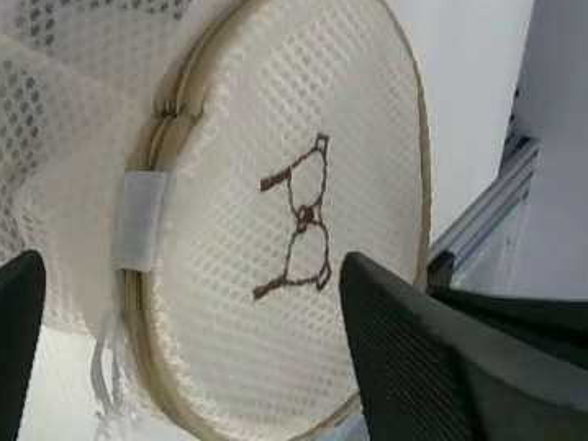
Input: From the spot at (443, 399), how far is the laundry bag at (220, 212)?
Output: 9.2 cm
